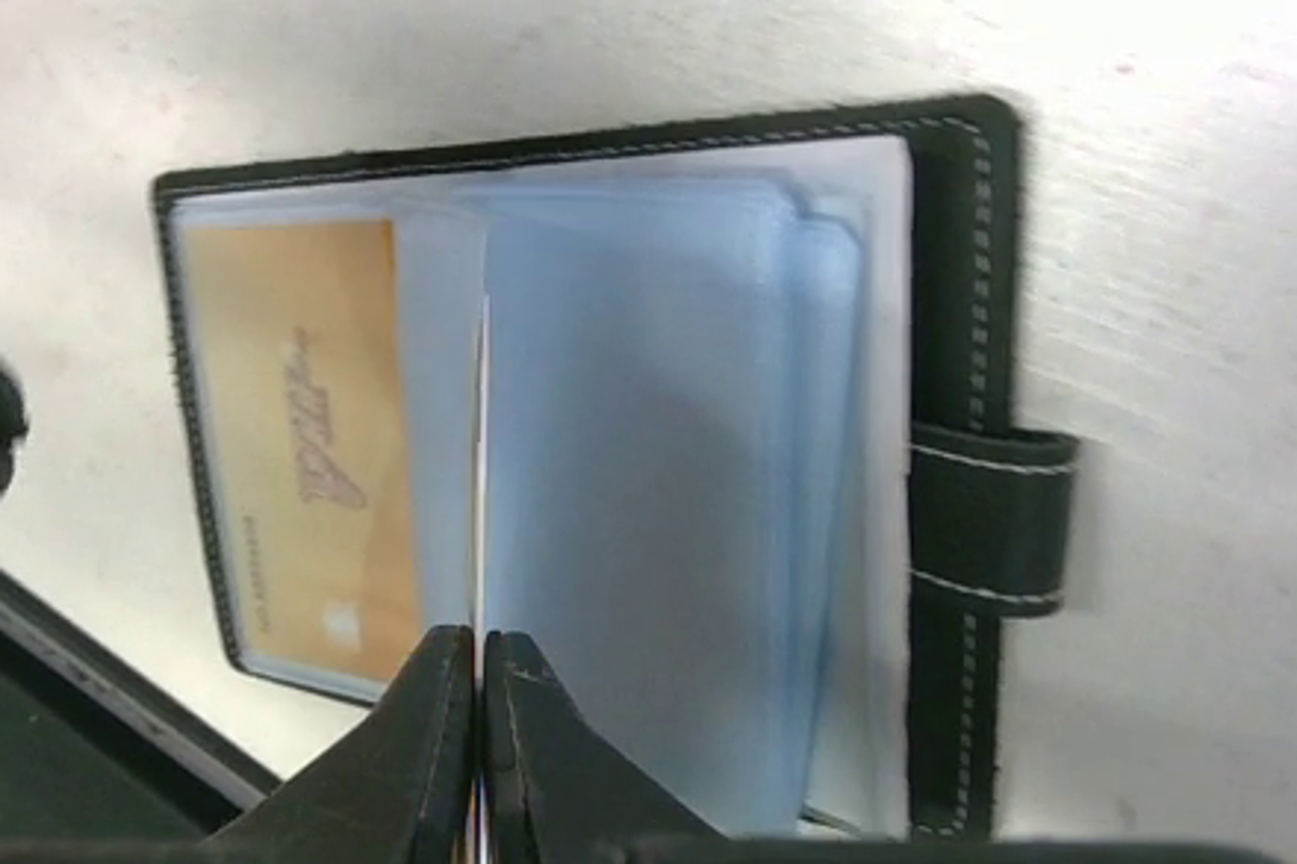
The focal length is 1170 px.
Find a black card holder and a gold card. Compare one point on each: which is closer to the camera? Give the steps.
Black card holder: pixel (988, 496), depth ≈ 13.8 cm
Gold card: pixel (293, 305), depth ≈ 21.5 cm
Compare the depths: 13.8 < 21.5
Closer: black card holder
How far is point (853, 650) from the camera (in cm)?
15.6
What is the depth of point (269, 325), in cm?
22.0
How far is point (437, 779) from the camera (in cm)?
9.5
